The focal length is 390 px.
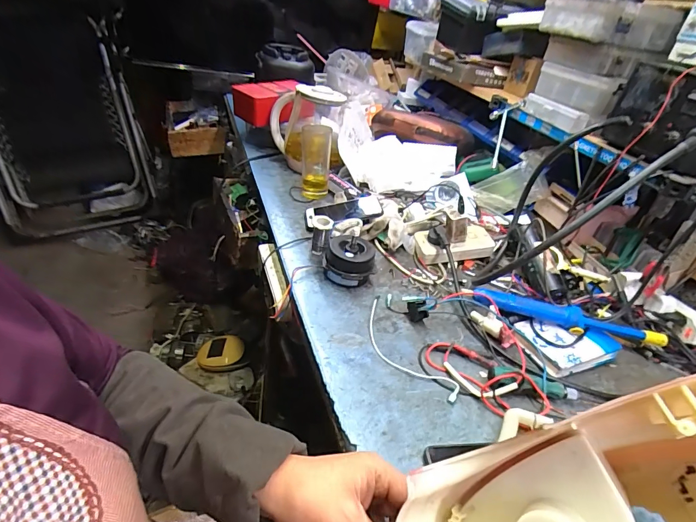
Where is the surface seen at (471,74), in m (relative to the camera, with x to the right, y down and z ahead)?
(0.318, -0.482, 1.017)

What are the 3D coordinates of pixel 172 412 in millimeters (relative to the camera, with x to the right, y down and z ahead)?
(-160, 138, 358)

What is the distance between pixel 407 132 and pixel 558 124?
0.394m

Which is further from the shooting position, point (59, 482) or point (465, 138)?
point (465, 138)

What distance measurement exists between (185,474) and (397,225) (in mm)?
547

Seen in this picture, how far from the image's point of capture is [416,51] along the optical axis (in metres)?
1.219

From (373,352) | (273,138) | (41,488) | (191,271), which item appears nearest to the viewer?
(41,488)

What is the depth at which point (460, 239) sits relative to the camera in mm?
774

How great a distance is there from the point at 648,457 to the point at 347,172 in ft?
2.596

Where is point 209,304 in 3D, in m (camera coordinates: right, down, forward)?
(-0.566, 0.180, 1.611)

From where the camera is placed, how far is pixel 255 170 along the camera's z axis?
98.2 cm

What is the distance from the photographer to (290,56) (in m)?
1.145

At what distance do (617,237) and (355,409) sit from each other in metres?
0.714

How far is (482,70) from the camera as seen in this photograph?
101.8 cm

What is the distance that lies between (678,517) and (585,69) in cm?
71.5

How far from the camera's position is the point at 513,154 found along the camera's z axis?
3.296ft

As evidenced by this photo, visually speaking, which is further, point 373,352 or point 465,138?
point 465,138

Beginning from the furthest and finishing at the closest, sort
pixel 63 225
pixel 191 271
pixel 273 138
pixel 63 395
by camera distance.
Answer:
1. pixel 63 225
2. pixel 191 271
3. pixel 273 138
4. pixel 63 395

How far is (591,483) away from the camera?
29.8 centimetres

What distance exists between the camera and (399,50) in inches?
65.74

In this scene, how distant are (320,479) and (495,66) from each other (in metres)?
1.053

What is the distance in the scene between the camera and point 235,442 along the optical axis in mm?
340

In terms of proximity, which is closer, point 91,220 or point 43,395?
point 43,395
